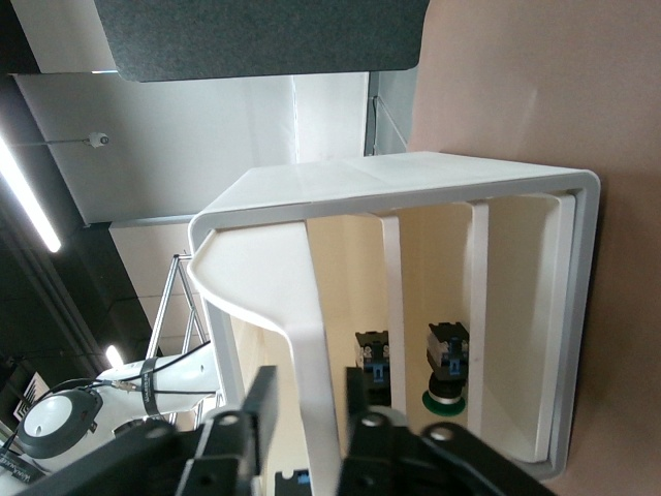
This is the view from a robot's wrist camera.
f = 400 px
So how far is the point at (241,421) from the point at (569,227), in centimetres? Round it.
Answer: They're about 28 centimetres apart.
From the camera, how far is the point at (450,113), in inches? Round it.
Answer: Maybe 22 inches.
